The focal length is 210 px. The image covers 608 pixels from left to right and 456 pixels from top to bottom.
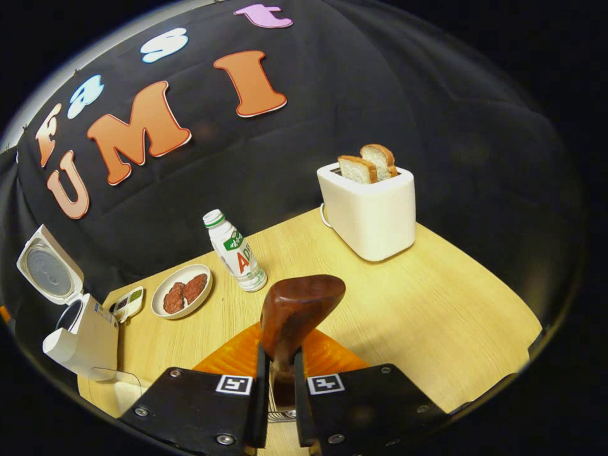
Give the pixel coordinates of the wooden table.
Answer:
(441,329)

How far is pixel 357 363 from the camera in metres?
0.081

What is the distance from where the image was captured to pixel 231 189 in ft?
1.990

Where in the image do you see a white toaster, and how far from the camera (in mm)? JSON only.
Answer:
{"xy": [371, 212], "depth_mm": 297}

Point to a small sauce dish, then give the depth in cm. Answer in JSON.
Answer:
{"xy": [127, 304], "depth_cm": 43.2}

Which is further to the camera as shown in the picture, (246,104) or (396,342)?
(246,104)

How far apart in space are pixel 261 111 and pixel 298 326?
0.639 metres

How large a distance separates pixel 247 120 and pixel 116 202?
1.824 feet

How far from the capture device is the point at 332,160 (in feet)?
2.107

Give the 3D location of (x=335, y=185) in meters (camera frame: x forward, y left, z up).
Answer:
(0.355, -0.057, 0.085)

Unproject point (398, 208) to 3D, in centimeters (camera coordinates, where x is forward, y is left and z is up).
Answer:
(29.9, -15.0, 3.5)

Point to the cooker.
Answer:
[83, 329]

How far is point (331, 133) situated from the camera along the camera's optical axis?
0.596 metres

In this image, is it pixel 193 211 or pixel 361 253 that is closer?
pixel 361 253

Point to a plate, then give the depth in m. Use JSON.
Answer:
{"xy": [164, 307], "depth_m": 0.388}

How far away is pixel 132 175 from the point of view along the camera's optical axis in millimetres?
475

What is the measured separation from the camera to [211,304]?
1.273 ft

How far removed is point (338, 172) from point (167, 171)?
518mm

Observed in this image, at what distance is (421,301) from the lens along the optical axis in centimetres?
25.6

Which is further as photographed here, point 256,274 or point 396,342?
point 256,274

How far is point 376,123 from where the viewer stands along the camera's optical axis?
59.8 centimetres

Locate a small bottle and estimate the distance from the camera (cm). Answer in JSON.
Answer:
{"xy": [235, 253], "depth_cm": 34.4}

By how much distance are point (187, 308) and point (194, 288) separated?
3.29 inches
